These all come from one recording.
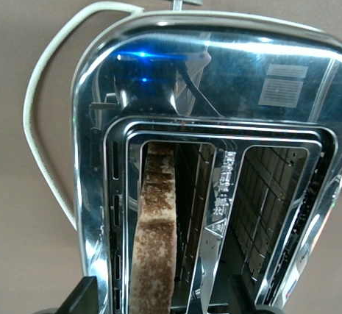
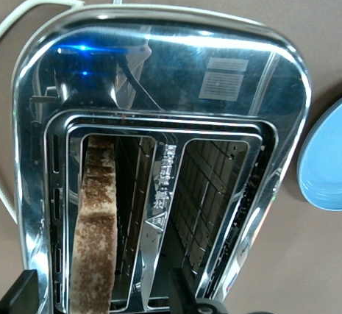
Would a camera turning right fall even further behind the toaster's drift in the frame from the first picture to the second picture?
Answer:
yes
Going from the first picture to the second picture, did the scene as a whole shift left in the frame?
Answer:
yes
